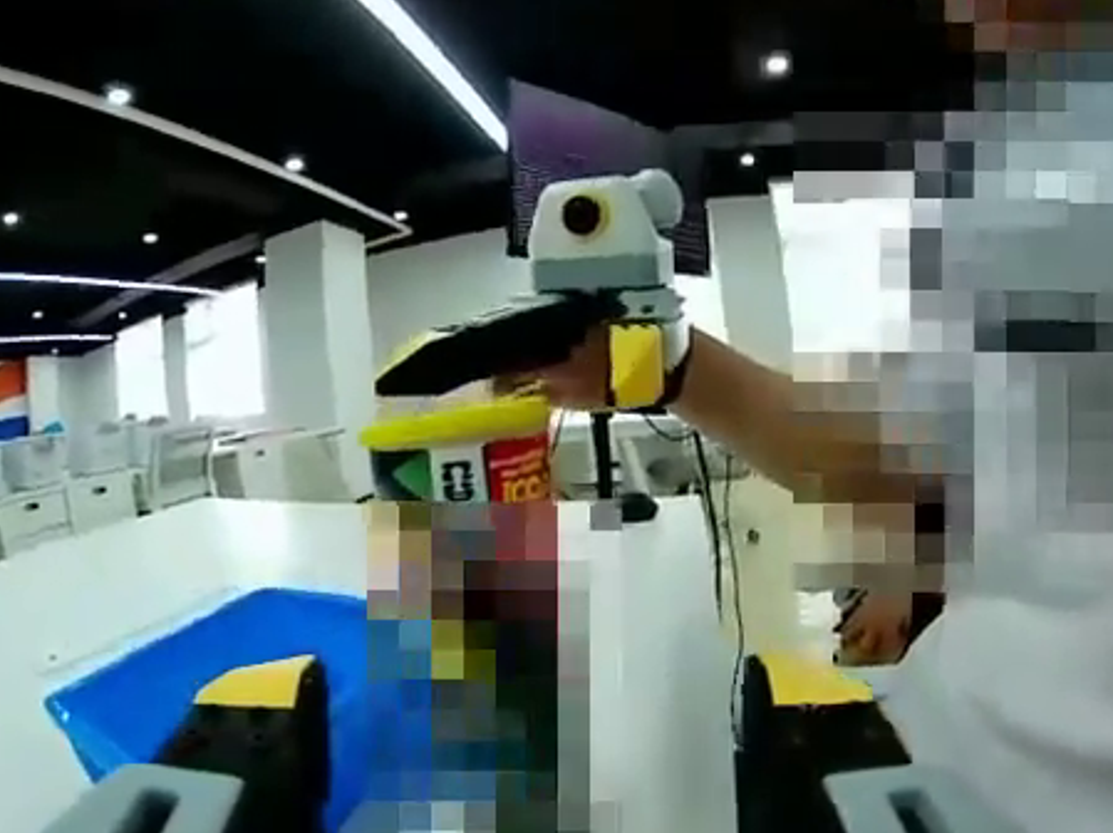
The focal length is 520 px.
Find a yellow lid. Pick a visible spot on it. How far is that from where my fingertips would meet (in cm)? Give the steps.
Where the fingertips would meet: pixel (522, 618), depth ≈ 12.4 cm
Yellow lid: pixel (506, 417), depth ≈ 16.2 cm
Forward = object depth - fingertip depth = 16.2 - 12.4 = 3.8 cm
Right of the fingertips ≈ -0.6 cm
Down from the fingertips ≈ -5.0 cm
Total distance = √(forward² + right² + down²) = √(3.8² + (-0.6)² + (-5.0)²) = 6.3 cm
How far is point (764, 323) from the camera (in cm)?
426.4
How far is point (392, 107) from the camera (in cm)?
291.4
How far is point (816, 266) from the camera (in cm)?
395.2
